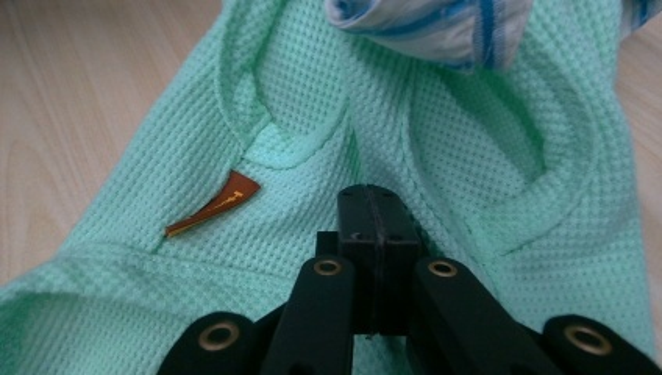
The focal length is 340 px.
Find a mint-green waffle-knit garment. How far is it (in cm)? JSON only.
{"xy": [295, 105], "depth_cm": 13.1}
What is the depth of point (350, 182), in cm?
10.4
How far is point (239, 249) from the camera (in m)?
0.095
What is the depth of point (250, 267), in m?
0.093
